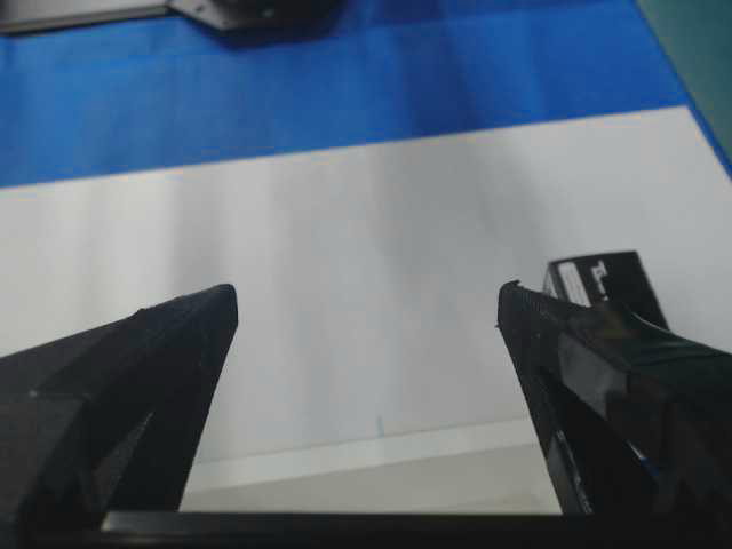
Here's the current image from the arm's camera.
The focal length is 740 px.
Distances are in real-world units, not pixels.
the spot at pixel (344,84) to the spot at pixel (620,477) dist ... 23.5 inches.
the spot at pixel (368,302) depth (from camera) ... 17.3 inches.
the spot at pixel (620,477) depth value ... 4.7 inches.
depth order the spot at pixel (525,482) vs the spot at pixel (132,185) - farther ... The spot at pixel (132,185).
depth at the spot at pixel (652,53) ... 26.8 inches.
